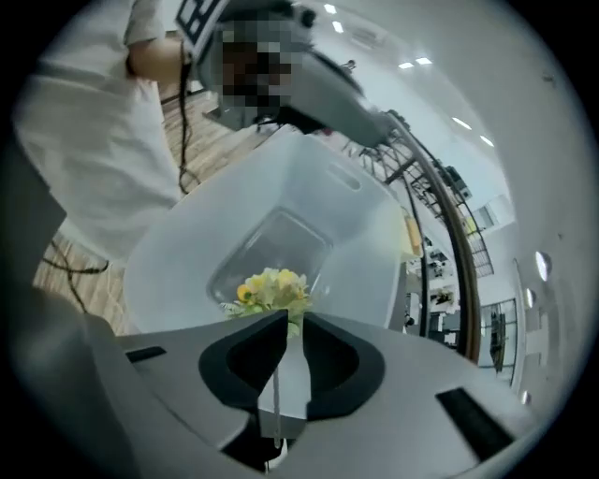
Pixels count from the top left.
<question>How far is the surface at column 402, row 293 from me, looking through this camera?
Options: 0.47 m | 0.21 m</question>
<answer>0.47 m</answer>
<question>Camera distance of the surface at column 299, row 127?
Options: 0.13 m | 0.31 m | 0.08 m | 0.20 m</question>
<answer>0.13 m</answer>
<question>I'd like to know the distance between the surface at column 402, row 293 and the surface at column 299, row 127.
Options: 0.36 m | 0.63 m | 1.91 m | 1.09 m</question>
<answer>0.63 m</answer>
